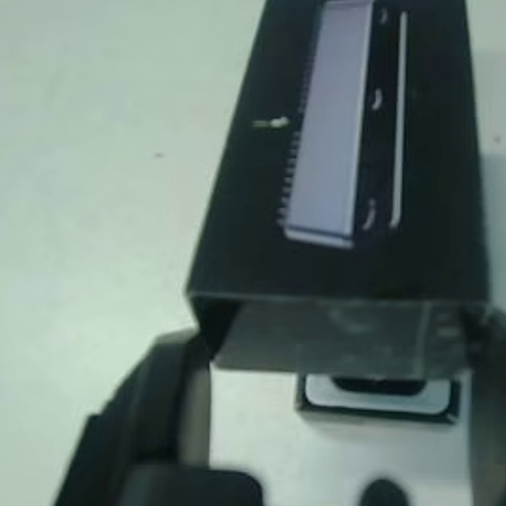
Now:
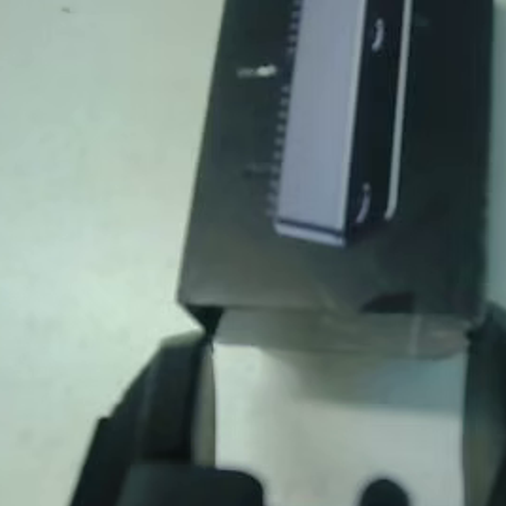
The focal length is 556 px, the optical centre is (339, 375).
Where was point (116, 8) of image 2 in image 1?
[197, 161]
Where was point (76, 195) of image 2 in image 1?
[163, 304]
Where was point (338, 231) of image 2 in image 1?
moved
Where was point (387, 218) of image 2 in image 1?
moved
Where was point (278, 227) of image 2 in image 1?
moved
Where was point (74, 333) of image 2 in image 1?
hidden
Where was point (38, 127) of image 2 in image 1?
[135, 252]
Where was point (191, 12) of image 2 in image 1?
hidden
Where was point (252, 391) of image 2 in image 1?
[298, 461]
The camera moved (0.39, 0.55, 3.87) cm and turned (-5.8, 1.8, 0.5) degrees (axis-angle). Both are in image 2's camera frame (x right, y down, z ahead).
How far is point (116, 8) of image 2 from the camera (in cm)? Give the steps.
Match in image 1: (197, 161)
Lens distortion: small
With the camera's turn undone = (197, 161) rotated by (5.8, -1.8, -0.5) degrees = (169, 93)
Parallax in y = 93 - 8 = 85 px
Pixels from centre = 93 - 375 = -282 px
Depth = (focal length · move down - pixels from centre · move ahead) / parallax = (556 · 0.55 - (-282) · 3.87) / 85 = (305.8 - (-1091.34)) / 85 = 1397.14 / 85 = 16.4 cm
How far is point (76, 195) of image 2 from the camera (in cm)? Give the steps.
Match in image 1: (163, 304)
Lens distortion: small
With the camera's turn undone = (163, 304) rotated by (5.8, -1.8, -0.5) degrees = (139, 246)
Parallax in x = 139 - 76 = 63 px
Pixels from centre = 139 - 339 = -200 px
Depth = (focal length · move right - pixels from centre · move ahead) / parallax = (556 · 0.39 - (-200) · 3.87) / 63 = (216.84 - (-774)) / 63 = 990.84 / 63 = 15.7 cm
